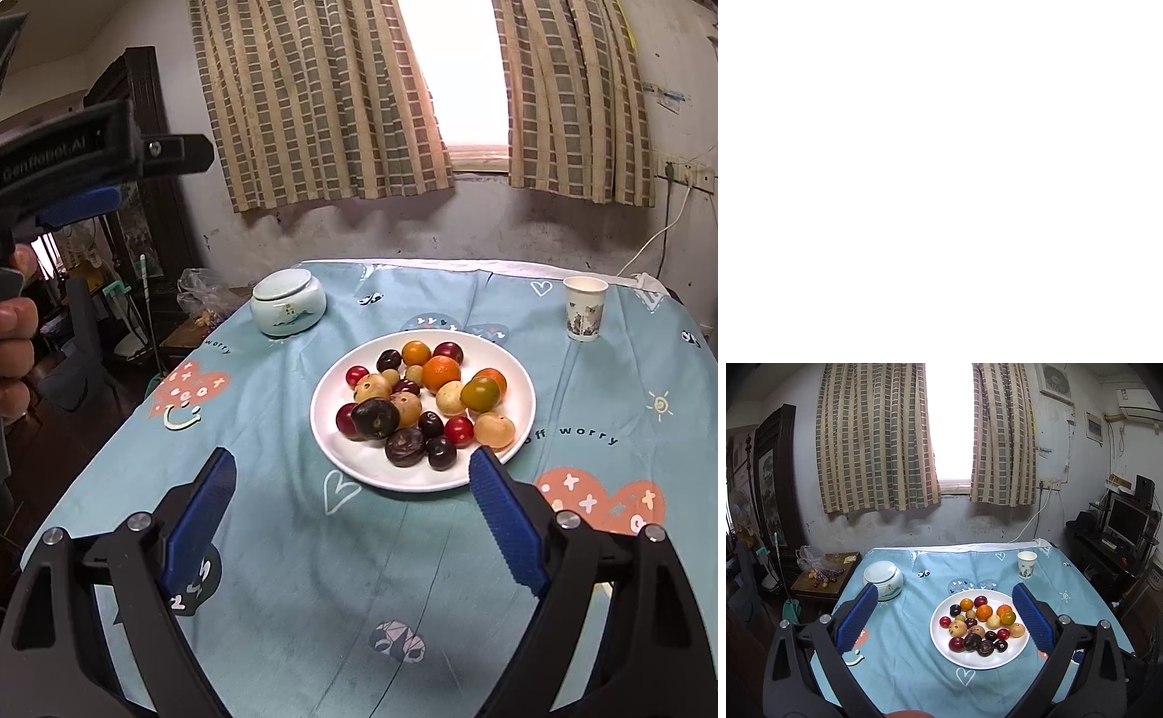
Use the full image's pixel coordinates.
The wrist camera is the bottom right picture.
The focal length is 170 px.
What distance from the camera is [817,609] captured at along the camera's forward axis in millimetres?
878

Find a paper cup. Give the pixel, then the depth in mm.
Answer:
(1027, 565), 511 mm

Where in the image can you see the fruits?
[978, 625]

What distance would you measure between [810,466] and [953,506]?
1192mm

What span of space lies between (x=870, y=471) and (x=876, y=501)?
0.715ft

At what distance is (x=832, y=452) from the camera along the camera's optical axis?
2.811ft

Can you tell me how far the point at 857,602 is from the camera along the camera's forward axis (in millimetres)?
81

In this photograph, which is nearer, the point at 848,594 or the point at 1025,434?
the point at 848,594

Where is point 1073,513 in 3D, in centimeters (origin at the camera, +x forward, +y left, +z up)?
(113.6, -111.8, 19.4)

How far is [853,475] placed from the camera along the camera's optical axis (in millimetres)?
957

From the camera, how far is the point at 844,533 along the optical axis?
117.5 centimetres

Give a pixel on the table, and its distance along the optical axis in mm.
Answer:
(917, 676), 266 mm

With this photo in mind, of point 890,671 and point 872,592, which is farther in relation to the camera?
point 890,671

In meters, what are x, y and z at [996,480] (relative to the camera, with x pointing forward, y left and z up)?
(0.921, -0.304, 0.326)

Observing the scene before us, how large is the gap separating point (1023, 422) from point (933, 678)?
3.907ft

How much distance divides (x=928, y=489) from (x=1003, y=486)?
1.485 feet

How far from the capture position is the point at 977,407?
2.447ft

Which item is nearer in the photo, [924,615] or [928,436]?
[924,615]

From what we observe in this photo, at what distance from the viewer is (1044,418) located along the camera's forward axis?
83.0cm

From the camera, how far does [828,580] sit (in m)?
0.888
